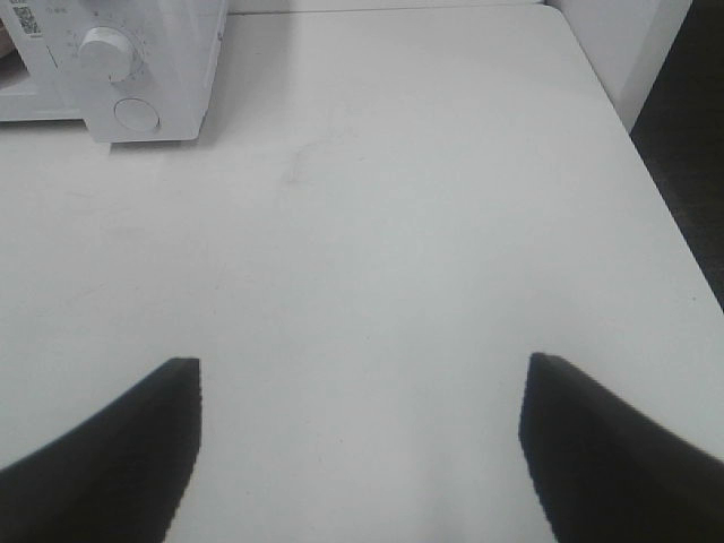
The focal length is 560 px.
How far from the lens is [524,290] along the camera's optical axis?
40.9cm

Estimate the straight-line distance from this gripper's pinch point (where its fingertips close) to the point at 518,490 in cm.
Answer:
24.1

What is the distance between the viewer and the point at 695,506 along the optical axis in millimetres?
67

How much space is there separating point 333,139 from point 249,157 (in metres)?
0.08

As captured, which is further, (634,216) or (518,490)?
(634,216)

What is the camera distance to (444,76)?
23.04 inches

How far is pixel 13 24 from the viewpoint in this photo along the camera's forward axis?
1.341 feet

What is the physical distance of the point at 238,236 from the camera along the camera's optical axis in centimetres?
44.4

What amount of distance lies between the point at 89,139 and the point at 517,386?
0.43 meters

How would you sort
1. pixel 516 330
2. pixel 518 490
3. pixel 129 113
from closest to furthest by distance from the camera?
1. pixel 518 490
2. pixel 516 330
3. pixel 129 113

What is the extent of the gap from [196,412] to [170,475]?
0.02 meters

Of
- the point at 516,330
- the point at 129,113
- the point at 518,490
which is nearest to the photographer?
the point at 518,490

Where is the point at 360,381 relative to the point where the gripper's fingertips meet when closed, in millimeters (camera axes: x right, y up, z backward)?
(-1, -54, -243)

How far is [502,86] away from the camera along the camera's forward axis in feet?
1.88

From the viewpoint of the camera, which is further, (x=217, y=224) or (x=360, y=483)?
(x=217, y=224)

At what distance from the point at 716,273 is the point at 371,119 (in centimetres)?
111.1

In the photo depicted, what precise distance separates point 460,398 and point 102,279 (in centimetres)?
27.0

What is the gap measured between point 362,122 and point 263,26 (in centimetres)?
20.6

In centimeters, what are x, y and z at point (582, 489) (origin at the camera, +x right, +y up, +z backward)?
(3.7, -4.0, -9.6)

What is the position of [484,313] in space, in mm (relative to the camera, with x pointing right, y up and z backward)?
(86, -45, -397)

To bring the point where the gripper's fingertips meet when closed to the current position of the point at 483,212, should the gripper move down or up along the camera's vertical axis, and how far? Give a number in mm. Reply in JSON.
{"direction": "up", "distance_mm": 62}

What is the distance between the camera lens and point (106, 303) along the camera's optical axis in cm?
40.4

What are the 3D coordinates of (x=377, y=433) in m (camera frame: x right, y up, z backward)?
(0.009, -0.111, -0.341)

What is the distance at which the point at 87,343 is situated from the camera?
1.255 ft

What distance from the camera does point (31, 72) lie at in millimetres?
439

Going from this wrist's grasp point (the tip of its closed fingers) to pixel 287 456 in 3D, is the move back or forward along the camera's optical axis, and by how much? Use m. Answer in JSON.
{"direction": "forward", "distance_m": 0.212}

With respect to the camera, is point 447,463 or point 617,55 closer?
point 447,463
